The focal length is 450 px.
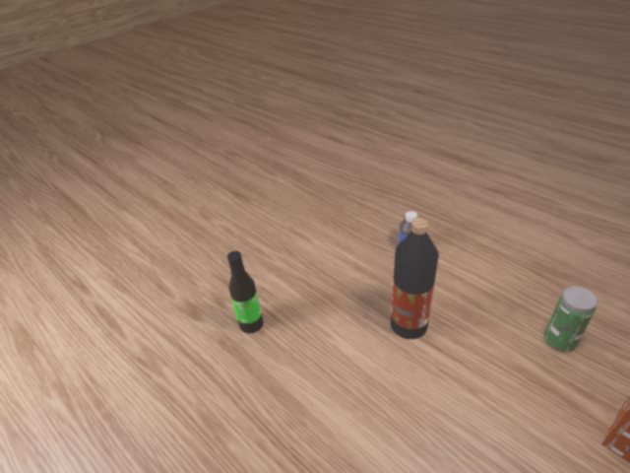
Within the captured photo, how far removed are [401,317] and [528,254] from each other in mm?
465

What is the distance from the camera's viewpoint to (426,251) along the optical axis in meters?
0.87

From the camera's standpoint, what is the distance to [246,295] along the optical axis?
98.9 cm

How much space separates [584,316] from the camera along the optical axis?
35.17 inches

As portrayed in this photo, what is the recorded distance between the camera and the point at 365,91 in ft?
6.91

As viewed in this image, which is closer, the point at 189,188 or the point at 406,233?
the point at 406,233

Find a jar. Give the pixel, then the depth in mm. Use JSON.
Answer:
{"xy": [570, 318], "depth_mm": 909}

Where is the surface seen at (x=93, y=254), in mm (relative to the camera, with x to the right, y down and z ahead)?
(-667, 55, 1338)

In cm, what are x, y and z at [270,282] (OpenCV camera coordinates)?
(-12.1, 12.3, 120.0)

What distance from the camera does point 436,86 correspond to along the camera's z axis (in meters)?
2.09

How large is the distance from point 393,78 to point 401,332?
1.55 metres

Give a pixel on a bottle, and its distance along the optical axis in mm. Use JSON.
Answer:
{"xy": [244, 296], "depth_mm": 988}

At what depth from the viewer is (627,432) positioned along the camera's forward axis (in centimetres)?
76.7

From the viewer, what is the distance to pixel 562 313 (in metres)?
0.92

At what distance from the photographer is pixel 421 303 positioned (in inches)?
37.37

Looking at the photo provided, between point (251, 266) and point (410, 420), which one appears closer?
point (410, 420)

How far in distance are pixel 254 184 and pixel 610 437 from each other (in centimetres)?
119.7

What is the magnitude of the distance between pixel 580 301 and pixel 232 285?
721 millimetres

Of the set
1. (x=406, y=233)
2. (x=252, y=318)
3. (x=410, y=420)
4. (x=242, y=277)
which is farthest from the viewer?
(x=406, y=233)
